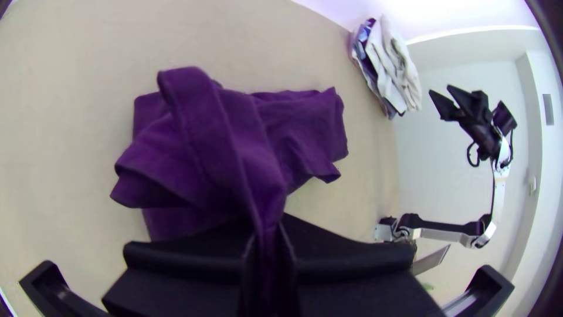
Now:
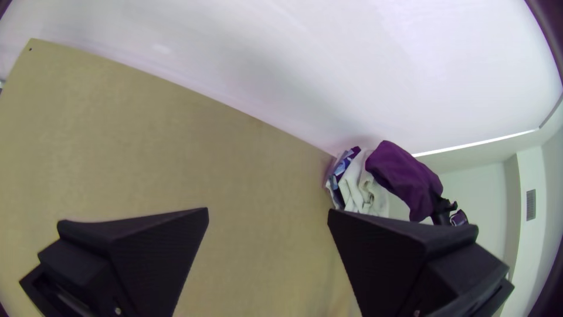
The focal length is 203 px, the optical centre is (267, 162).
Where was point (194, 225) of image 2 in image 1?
on the gripper
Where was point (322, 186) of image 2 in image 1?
[349, 56]
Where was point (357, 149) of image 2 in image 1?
[372, 20]
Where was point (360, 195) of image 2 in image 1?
[390, 60]
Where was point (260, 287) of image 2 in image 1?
hidden
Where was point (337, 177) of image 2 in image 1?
[363, 43]
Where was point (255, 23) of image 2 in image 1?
out of view
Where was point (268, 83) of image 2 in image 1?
out of view
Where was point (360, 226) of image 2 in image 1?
on the gripper
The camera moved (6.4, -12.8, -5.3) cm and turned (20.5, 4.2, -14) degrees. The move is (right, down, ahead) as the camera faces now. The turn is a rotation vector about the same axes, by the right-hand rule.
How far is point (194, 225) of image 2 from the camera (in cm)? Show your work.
Match in image 1: it moves with the camera, so can't triangulate
Depth ≈ 8.7 cm
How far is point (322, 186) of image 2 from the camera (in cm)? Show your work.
Match in image 1: (349, 56)
Lens distortion: too large to triangulate
Depth ≈ 64.9 cm
